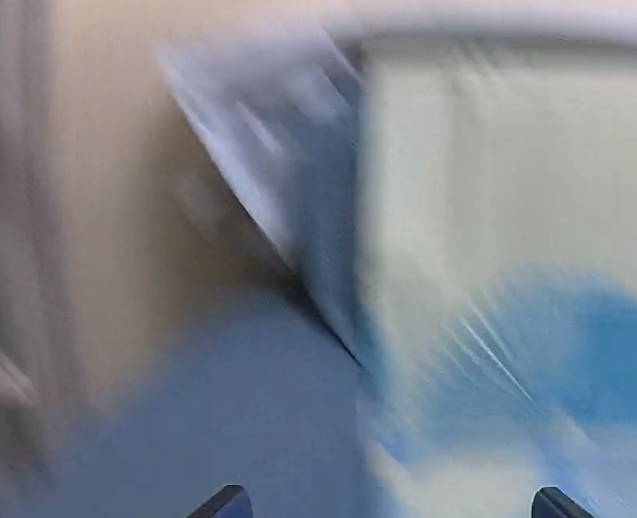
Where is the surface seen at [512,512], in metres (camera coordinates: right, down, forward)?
(0.163, 0.212, 0.439)

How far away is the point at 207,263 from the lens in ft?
2.472

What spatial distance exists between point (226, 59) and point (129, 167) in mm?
237

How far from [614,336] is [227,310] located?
1.166 ft

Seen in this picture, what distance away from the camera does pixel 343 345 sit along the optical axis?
0.502m

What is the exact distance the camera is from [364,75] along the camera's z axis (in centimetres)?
54.1

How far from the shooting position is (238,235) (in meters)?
0.668

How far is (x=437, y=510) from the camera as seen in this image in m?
0.451

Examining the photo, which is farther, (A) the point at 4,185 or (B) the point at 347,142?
(A) the point at 4,185

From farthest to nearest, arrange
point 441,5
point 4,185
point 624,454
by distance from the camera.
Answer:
1. point 4,185
2. point 441,5
3. point 624,454

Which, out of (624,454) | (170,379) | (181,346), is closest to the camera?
(170,379)

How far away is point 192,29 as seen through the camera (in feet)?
2.339

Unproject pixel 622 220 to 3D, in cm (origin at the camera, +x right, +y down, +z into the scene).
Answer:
(27.6, -4.4, 48.5)

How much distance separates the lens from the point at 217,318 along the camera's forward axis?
1.635 feet

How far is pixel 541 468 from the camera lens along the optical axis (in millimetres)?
479

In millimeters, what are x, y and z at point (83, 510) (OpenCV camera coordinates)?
(-101, 99, 212)

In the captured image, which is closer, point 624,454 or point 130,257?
point 624,454

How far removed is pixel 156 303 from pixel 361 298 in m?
0.376

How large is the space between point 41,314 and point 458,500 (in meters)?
0.614

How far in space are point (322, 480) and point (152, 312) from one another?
1.691ft

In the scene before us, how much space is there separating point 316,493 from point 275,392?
0.264 feet

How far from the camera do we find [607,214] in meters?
0.488

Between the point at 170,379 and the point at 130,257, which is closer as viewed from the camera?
the point at 170,379
